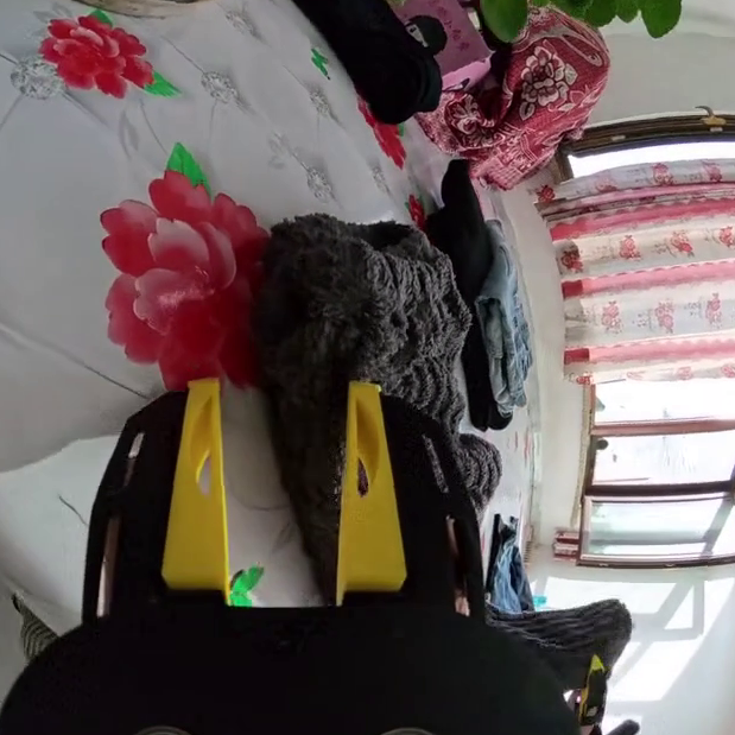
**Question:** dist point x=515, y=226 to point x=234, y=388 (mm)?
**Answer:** Around 1797mm.

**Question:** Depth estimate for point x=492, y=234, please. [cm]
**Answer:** Around 59.0cm.

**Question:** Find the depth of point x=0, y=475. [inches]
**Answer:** Around 2.5in.

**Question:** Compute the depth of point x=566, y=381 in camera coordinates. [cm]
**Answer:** Around 182.7cm.

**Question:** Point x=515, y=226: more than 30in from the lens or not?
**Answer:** Yes.

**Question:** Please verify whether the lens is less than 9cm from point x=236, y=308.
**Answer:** No.

